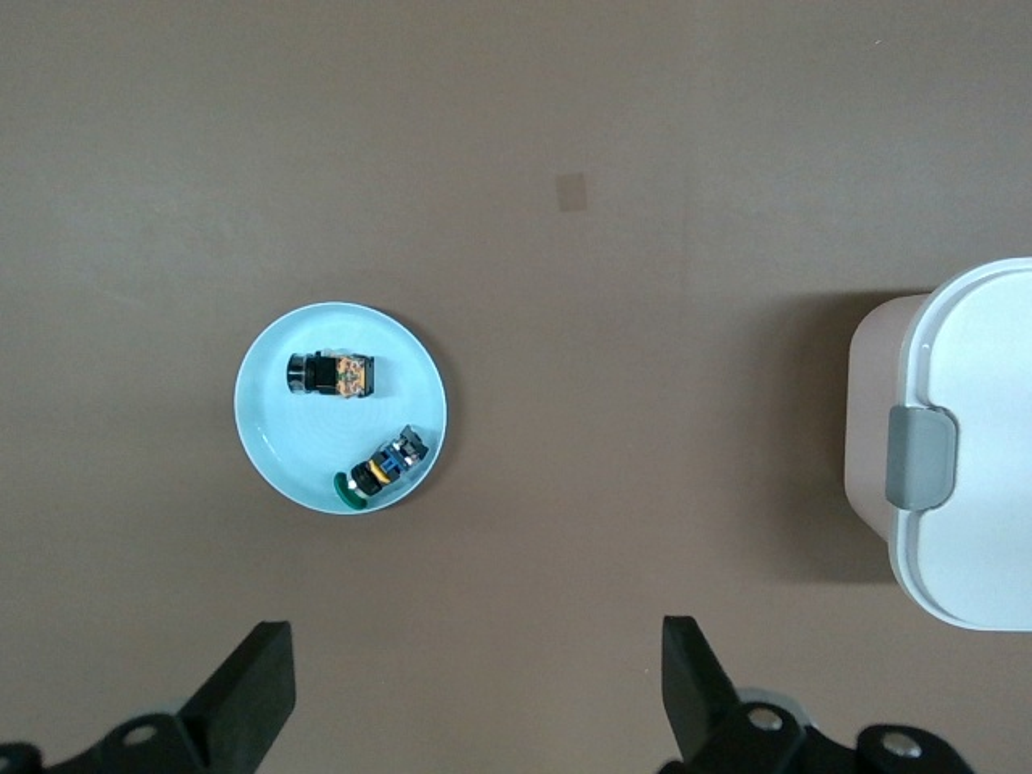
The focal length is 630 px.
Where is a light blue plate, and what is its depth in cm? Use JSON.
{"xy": [271, 441], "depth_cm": 55.9}
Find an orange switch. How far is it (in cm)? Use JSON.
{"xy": [334, 376], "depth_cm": 52.2}
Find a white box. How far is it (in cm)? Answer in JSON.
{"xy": [976, 405], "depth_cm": 37.3}
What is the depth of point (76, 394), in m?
0.562
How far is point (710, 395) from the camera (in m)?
0.533
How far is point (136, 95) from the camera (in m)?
0.520
